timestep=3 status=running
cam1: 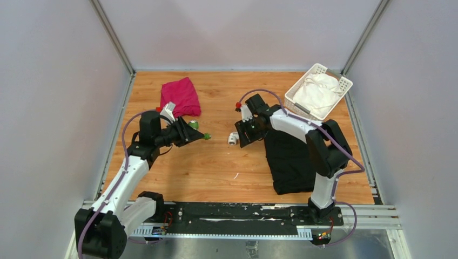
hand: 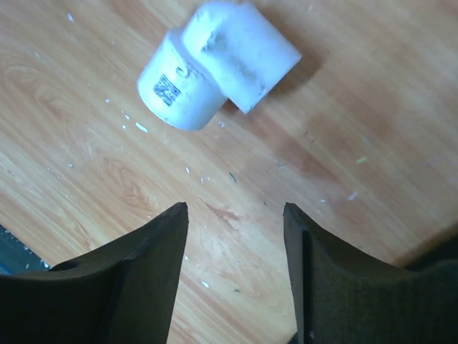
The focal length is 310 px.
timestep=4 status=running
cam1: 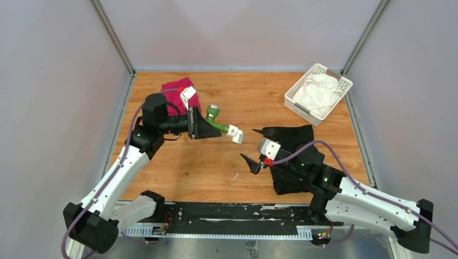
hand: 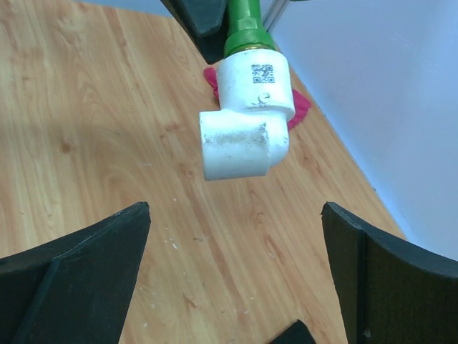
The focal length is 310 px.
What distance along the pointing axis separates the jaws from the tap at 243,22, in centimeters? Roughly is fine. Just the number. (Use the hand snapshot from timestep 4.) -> 7
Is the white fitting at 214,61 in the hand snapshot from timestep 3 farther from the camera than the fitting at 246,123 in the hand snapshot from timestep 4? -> no
